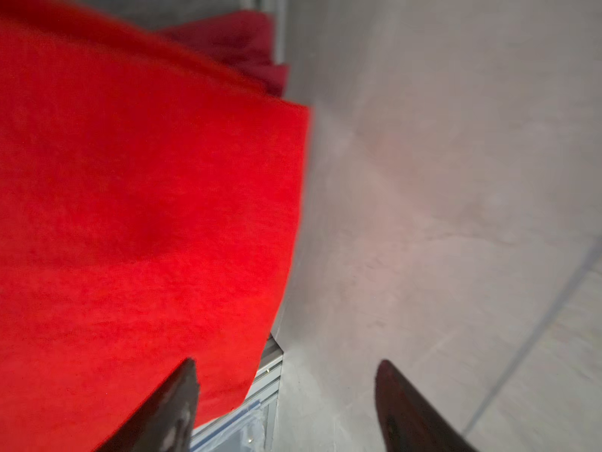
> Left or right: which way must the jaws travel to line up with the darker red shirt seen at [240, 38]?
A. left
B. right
A. left
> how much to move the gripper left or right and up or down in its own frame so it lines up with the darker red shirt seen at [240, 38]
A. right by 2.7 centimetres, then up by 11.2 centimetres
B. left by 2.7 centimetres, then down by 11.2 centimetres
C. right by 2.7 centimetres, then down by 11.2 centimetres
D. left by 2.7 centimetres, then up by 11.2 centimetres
D. left by 2.7 centimetres, then up by 11.2 centimetres
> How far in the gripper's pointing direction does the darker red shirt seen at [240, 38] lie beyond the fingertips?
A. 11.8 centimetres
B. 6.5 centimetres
A. 11.8 centimetres
